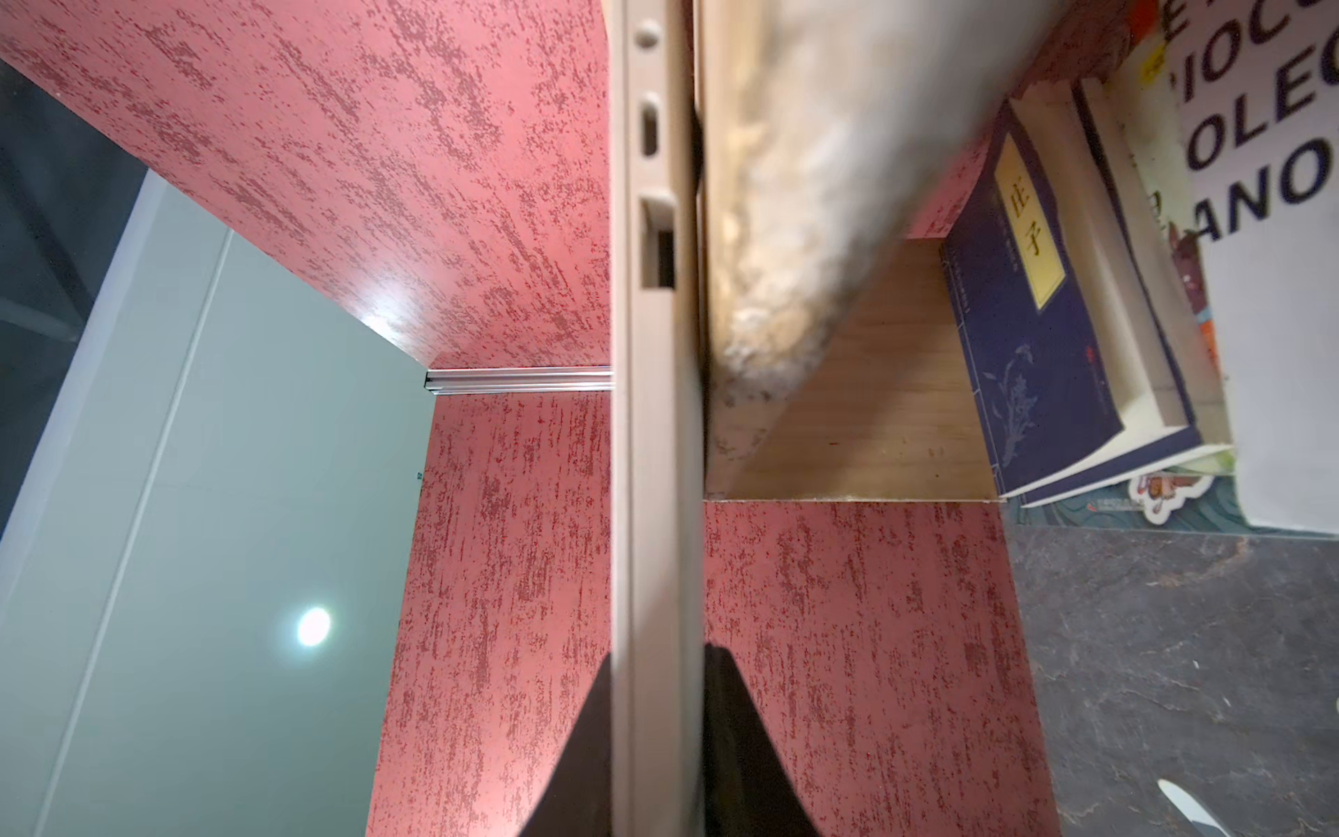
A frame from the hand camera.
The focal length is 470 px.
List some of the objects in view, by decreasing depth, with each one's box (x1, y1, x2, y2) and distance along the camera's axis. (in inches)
- dark blue book: [944, 104, 1123, 496]; 9.9 in
- teal book: [1004, 474, 1331, 539]; 8.5 in
- dark blue book: [1022, 82, 1227, 506]; 8.3 in

